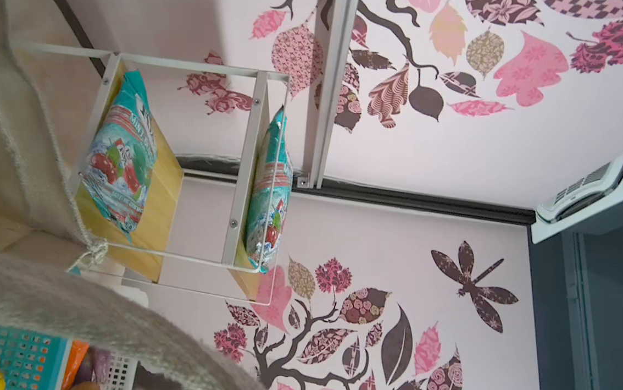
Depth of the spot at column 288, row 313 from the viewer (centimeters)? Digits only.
85.6
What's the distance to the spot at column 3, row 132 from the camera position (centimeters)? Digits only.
11.5
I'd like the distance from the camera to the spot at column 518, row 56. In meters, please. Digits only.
0.600
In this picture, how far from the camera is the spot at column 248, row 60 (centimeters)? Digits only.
65.8
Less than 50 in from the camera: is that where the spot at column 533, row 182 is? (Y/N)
Y
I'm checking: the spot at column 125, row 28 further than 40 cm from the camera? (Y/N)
Y
